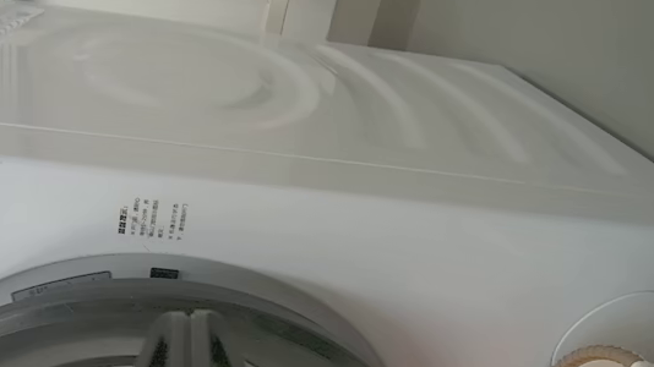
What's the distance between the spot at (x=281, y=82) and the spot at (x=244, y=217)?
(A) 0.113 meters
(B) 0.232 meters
B

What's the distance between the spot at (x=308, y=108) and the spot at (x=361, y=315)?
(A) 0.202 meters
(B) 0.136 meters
A

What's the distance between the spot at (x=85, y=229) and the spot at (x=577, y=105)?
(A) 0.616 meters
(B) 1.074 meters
A

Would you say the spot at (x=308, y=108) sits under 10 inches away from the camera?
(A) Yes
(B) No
B

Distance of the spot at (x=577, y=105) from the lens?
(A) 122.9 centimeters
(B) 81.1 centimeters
B

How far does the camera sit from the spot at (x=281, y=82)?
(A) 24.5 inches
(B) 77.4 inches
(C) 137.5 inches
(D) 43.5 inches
A

